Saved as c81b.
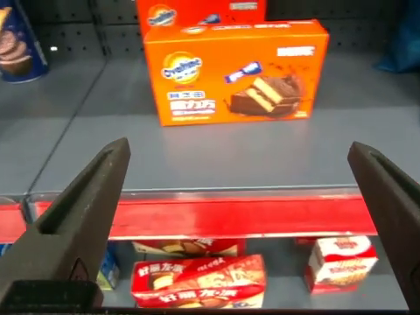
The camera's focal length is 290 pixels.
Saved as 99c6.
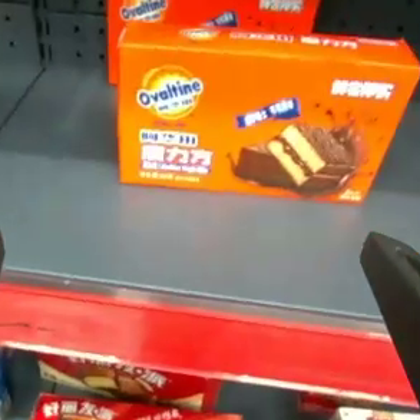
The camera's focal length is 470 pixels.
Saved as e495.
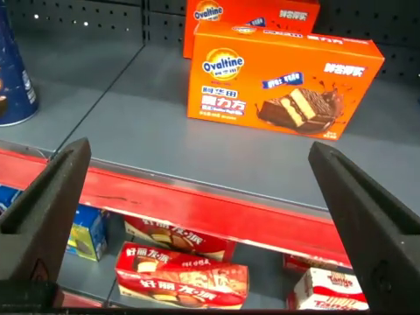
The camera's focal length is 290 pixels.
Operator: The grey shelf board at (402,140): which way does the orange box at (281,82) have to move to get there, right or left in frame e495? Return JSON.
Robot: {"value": "right"}
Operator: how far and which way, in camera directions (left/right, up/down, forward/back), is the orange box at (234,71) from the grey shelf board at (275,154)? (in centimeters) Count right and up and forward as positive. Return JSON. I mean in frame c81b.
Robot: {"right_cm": -4.1, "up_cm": 8.2, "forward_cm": -0.6}
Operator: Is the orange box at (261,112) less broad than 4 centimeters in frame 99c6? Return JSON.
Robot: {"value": false}
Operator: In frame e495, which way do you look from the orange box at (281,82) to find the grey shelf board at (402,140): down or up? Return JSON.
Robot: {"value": "down"}
